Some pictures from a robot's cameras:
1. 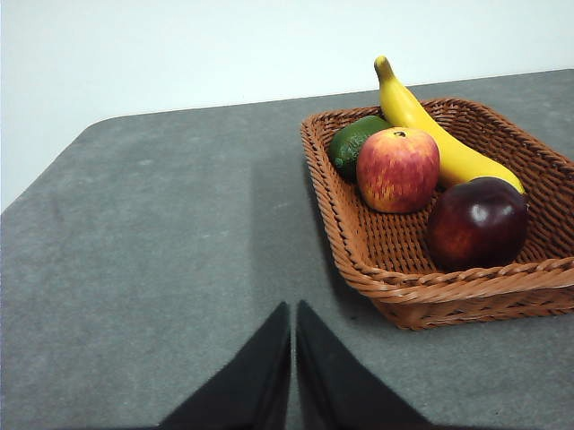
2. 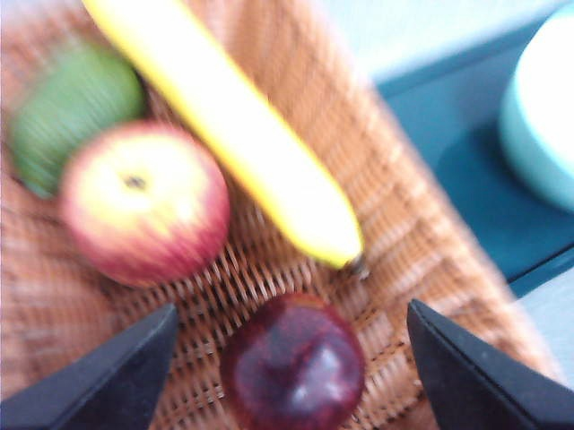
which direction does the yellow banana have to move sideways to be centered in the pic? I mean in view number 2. right
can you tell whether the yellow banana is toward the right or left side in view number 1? right
